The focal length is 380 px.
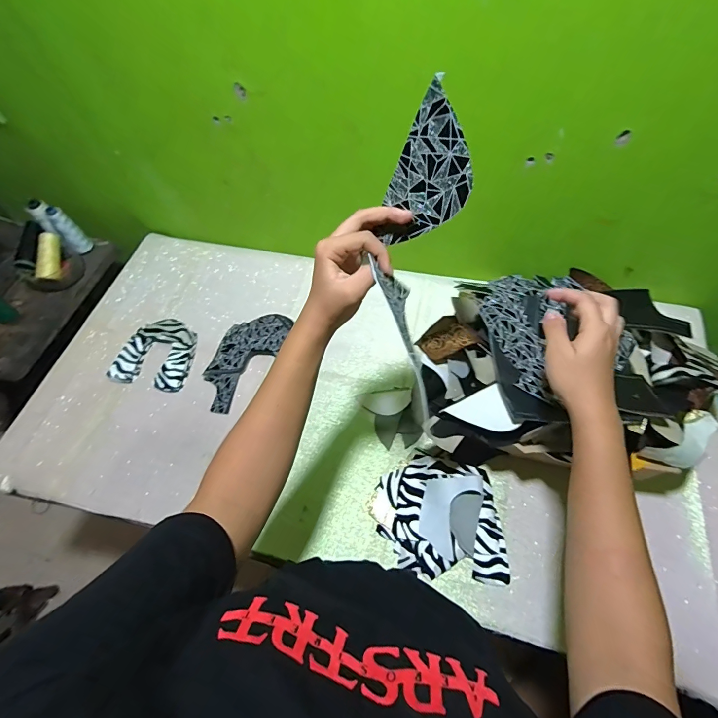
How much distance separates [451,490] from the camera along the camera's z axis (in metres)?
0.576

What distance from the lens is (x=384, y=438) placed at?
0.645 metres

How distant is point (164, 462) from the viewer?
2.133ft

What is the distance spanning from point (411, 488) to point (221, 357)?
421 mm

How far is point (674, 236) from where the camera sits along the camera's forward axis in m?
0.614

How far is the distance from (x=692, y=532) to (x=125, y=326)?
104.0 cm

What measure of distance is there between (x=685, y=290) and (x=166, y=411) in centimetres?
98.5

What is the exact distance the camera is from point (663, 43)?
0.419 metres

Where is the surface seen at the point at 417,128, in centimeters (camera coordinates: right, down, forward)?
(5.0, -19.5, 32.1)

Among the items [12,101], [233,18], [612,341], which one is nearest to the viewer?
[612,341]

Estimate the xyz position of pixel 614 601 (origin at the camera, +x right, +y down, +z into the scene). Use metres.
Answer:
(0.204, 0.194, 0.302)

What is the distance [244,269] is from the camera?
864mm

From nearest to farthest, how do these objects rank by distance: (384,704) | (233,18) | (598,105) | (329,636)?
(384,704)
(329,636)
(598,105)
(233,18)

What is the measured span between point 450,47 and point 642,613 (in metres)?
0.642

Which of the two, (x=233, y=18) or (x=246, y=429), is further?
(x=233, y=18)

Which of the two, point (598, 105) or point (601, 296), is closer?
point (601, 296)

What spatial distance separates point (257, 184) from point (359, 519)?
67.2 cm

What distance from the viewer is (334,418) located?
0.665 metres

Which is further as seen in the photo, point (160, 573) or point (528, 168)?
point (528, 168)

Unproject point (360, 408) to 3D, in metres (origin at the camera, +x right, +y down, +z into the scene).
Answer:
(0.003, 0.087, 0.670)

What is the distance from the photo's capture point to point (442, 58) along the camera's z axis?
508mm

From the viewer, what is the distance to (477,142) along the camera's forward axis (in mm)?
581

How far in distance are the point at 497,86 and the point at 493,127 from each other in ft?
0.183
